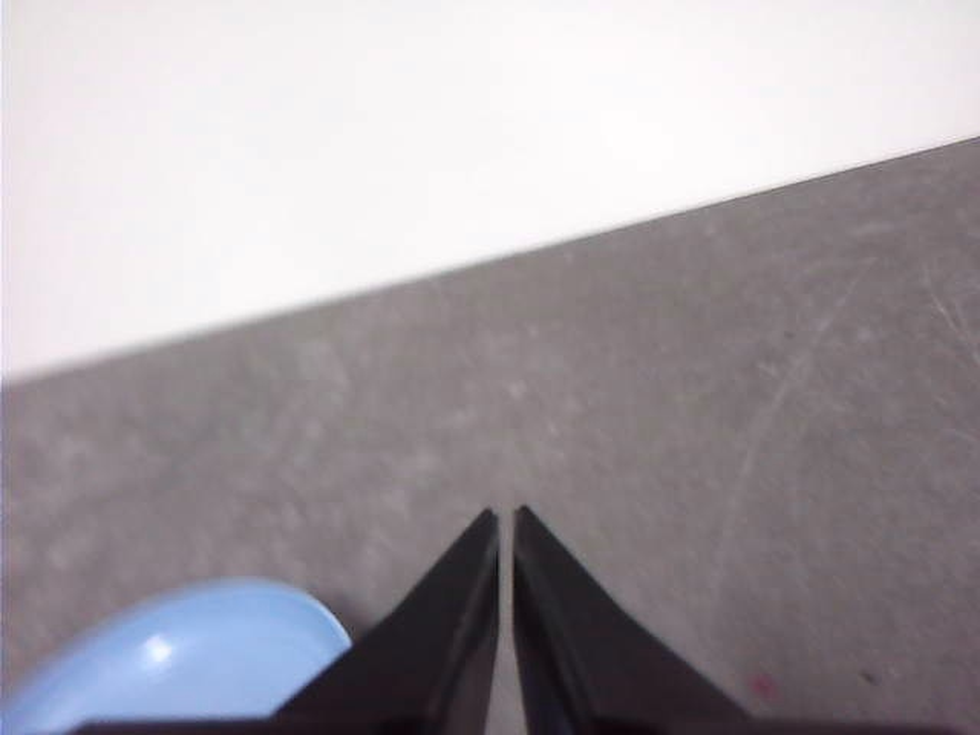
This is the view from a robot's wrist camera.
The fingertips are 16.6cm off the table.
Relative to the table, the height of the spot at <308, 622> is 2.0cm.
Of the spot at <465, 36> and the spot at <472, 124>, the spot at <472, 124> is lower.
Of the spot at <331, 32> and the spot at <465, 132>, the spot at <331, 32> is higher.
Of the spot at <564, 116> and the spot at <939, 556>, the spot at <939, 556> is lower.
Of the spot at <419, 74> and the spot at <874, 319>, the spot at <874, 319> is lower.
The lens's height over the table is 25.0cm.
